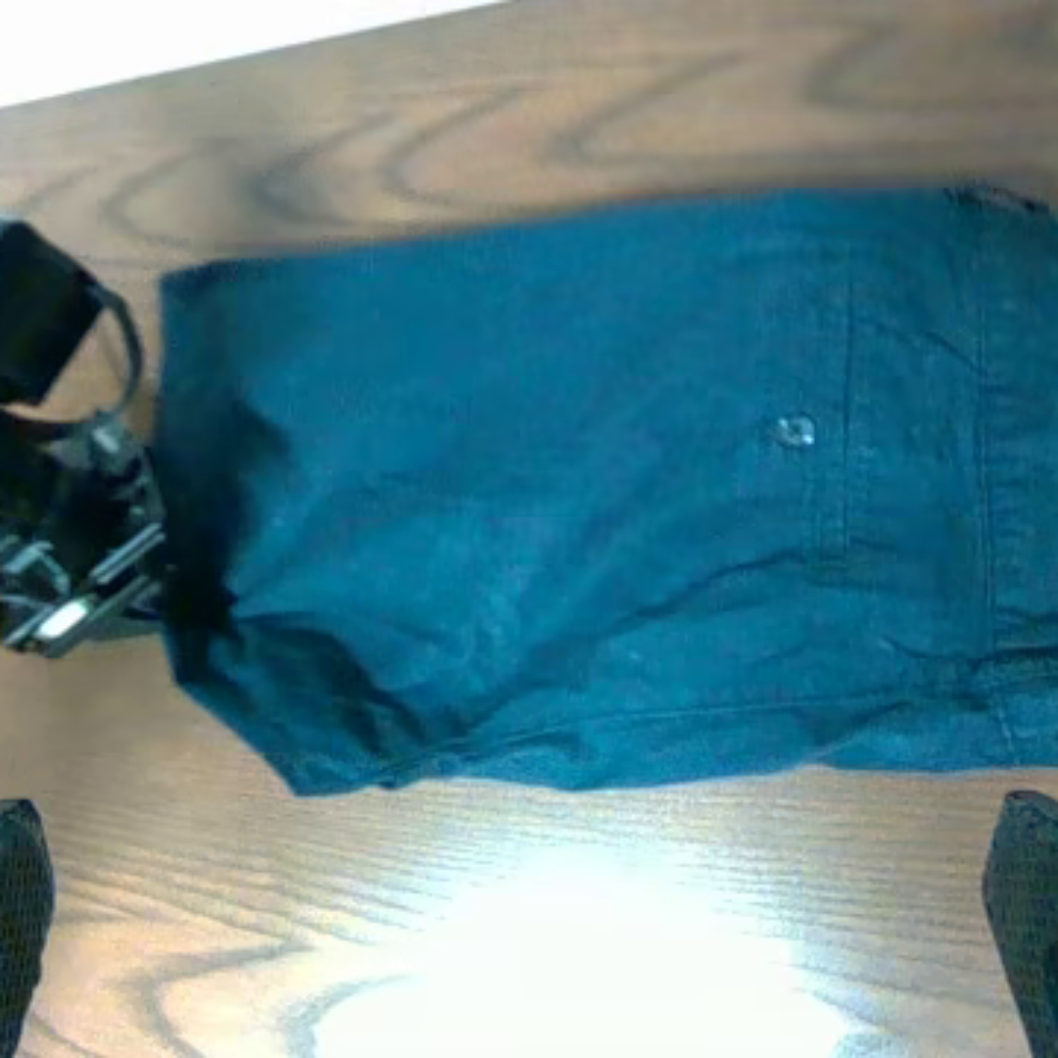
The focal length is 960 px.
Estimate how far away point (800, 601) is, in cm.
41.1
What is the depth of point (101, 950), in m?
0.525
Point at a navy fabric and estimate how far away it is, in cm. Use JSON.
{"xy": [642, 474], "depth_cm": 44.8}
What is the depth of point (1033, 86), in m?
0.444
